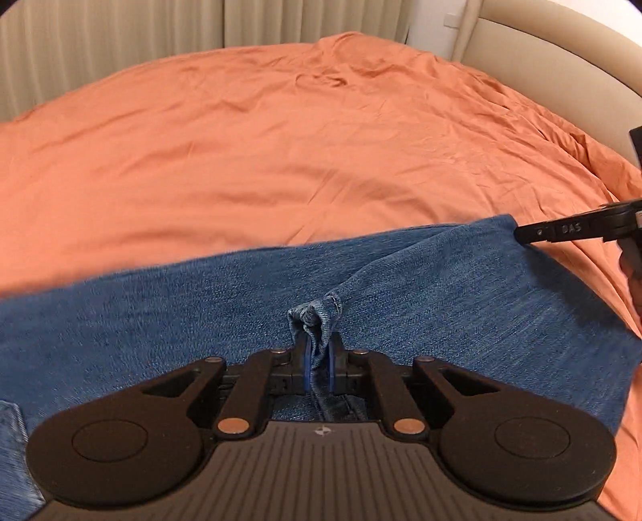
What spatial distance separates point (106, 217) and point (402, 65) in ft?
2.24

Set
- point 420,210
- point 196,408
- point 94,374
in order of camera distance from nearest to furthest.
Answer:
point 196,408
point 94,374
point 420,210

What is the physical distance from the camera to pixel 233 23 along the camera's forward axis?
97.0 centimetres

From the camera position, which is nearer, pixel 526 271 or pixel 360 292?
pixel 360 292

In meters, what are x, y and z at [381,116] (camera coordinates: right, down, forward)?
(0.087, -0.231, 0.403)

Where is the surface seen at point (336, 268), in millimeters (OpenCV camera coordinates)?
(8, -2, 181)

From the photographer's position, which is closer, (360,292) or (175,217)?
(360,292)

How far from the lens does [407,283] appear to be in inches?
7.07

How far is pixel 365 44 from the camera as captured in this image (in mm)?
650

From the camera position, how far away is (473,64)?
1114 millimetres

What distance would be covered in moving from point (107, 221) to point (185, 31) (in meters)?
1.27

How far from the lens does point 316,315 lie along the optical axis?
0.466 ft

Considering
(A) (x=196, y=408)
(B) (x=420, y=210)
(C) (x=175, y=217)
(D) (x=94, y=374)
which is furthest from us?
(B) (x=420, y=210)

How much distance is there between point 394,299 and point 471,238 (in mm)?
100

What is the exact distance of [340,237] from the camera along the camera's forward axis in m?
0.22

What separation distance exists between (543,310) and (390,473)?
0.700ft

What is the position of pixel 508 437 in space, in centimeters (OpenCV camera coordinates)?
(4.1, 3.7, 5.1)

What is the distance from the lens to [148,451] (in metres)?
0.05

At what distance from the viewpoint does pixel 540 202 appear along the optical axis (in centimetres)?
32.0

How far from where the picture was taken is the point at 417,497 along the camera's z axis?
0.04 m

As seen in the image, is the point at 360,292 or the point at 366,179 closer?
the point at 360,292

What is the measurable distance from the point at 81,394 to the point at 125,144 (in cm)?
30.5

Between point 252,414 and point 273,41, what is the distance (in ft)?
5.25
